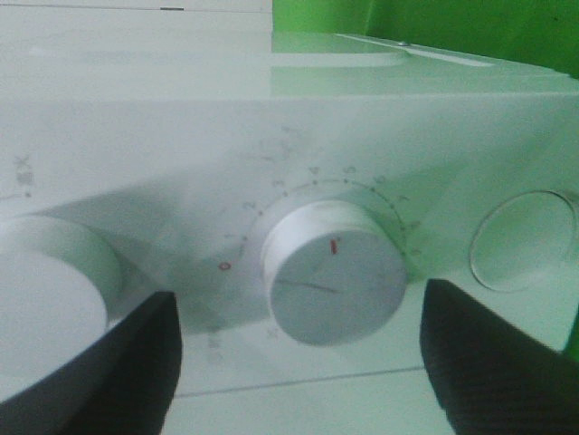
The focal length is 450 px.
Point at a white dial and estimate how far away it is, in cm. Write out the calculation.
Pixel: (334, 273)
Endpoints: (320, 200), (348, 341)
Size in pixels = sqrt((348 - 320)**2 + (341 - 200)**2) = 144 px
Real size ~ 3.8 cm
Distance from the camera = focal length * real size / size in pixels = 450 * 3.8 / 144 = 11.9 cm
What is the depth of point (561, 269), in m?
0.14
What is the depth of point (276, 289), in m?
0.11
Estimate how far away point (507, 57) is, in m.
0.21
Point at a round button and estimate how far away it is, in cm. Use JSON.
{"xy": [524, 239], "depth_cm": 13.0}
